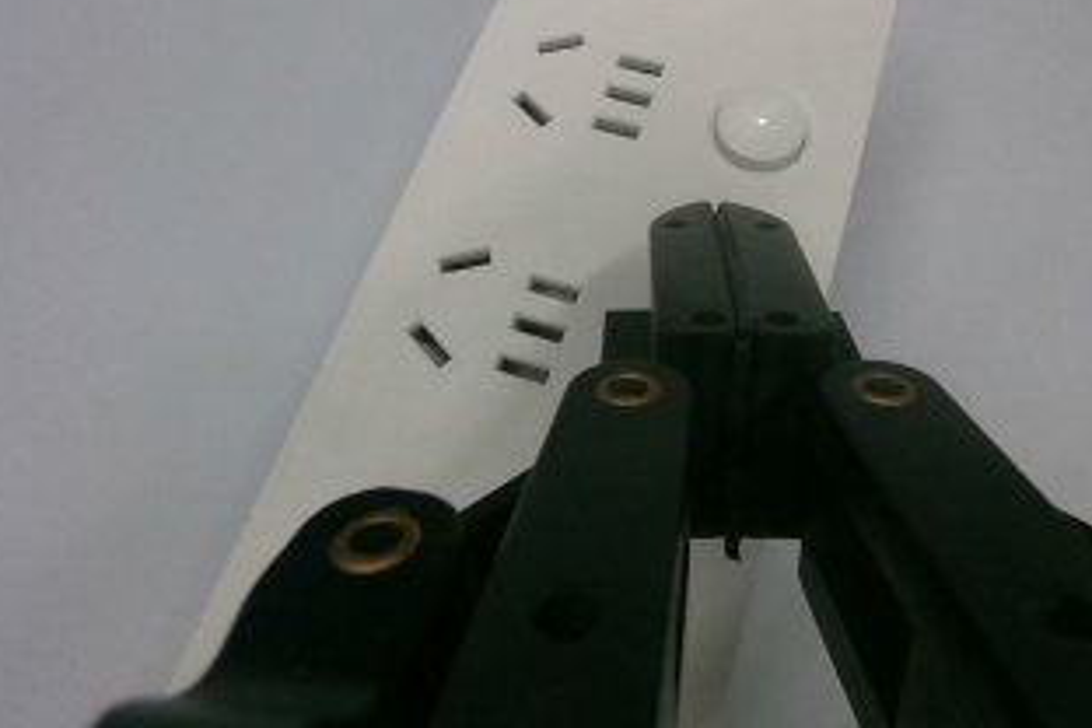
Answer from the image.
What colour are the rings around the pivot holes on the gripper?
The rings are a brassy gold colour.
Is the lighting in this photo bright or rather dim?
The lighting is rather dim.
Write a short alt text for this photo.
A dark robotic gripper above a white power strip with slotted sockets on a plain pale surface.
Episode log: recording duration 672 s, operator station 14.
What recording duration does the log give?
The log gives a recording duration of 672 s.
